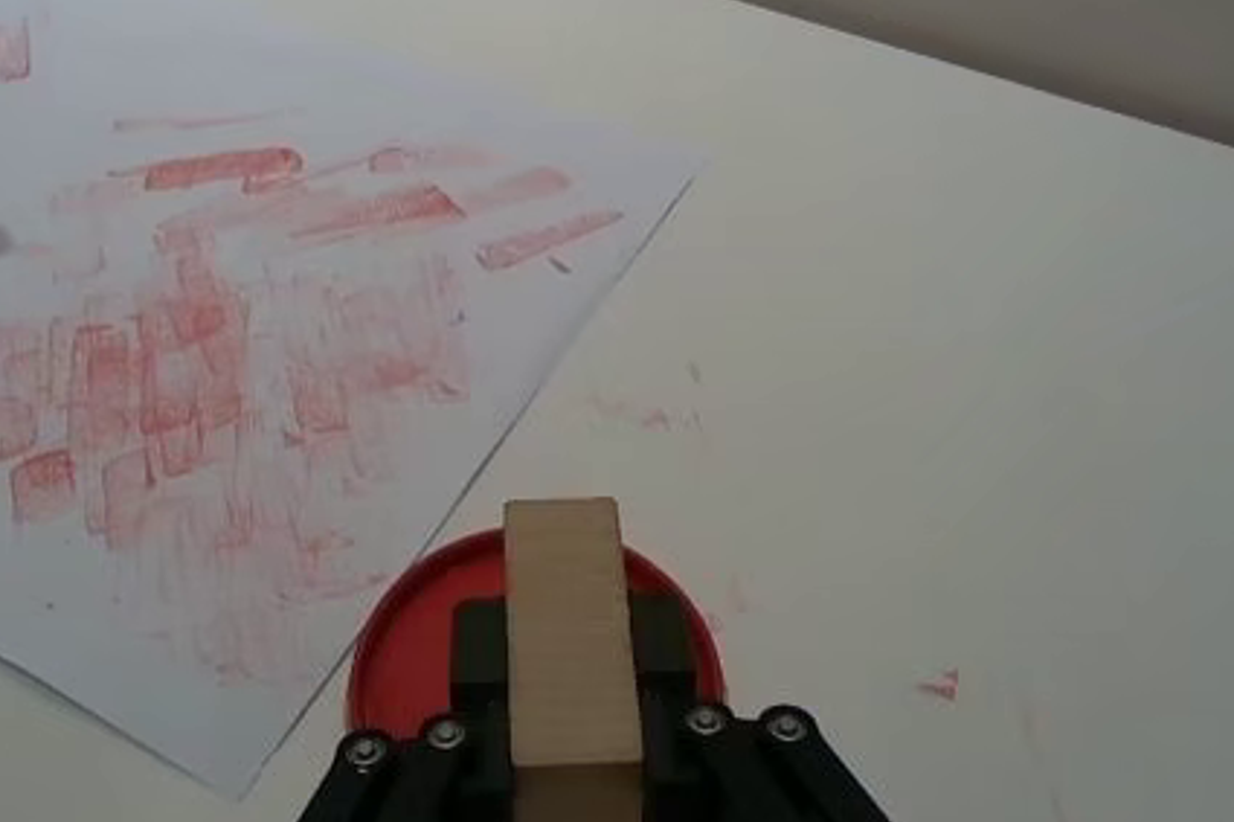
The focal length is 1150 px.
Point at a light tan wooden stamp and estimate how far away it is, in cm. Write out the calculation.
Pixel: (570, 666)
Edge pixels: (510, 680), (635, 676)
Apparent span = sqrt((635 - 510)^2 + (680 - 676)^2) = 125 px
Real span ≈ 1.6 cm
Depth = focal length * real span / apparent span = 1150 * 1.6 / 125 = 14.7 cm
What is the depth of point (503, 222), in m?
0.304
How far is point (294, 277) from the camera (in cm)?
28.6
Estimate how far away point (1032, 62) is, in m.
0.370
